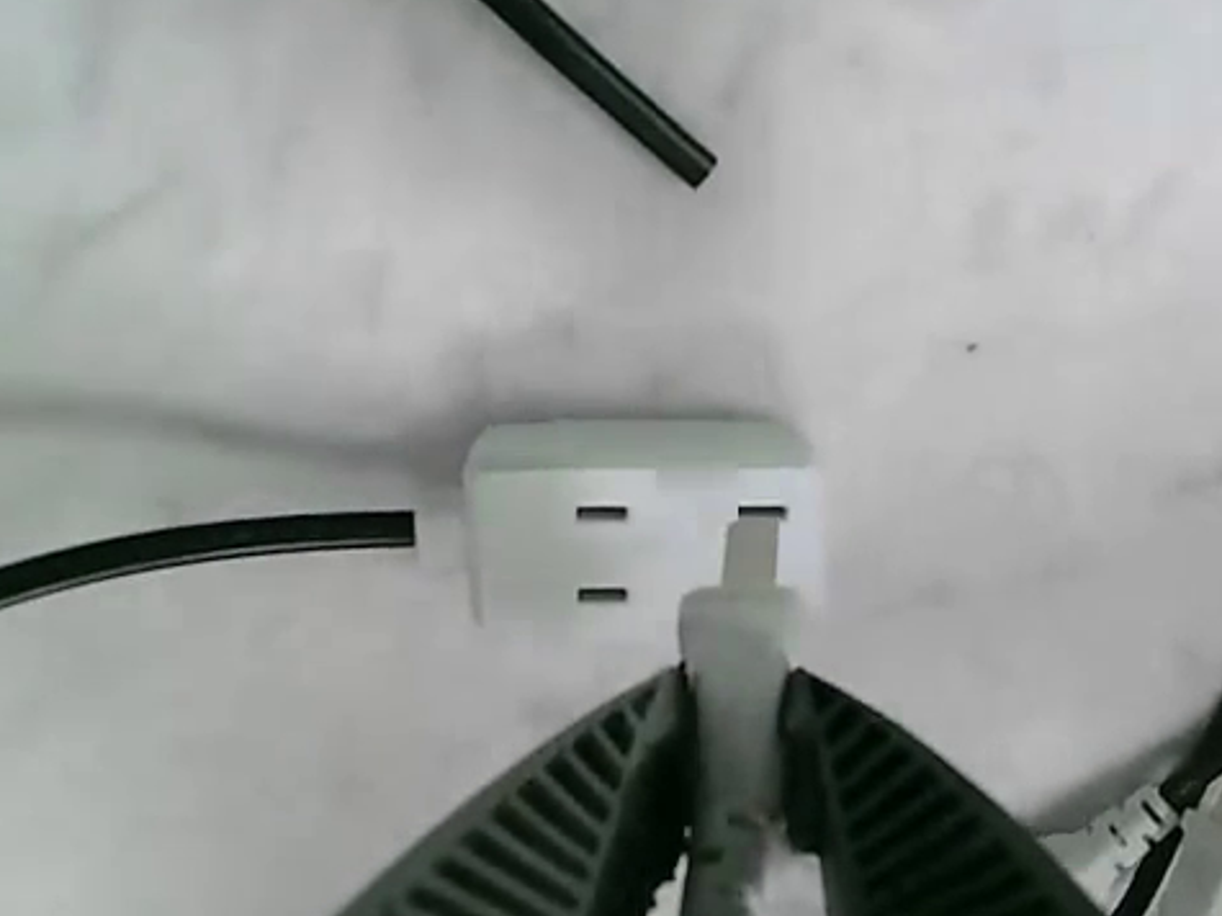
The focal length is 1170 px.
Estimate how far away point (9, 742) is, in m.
0.180
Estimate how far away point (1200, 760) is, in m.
0.207
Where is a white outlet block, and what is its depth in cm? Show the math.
Location: (600, 521)
Endpoints: (466, 524), (819, 524)
Size in the image = 819 − 466 = 353 px
True size ≈ 5.0 cm
Depth = focal length × true size ÷ size in the image = 1170 × 5.0 ÷ 353 = 16.6 cm
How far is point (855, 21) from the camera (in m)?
0.153
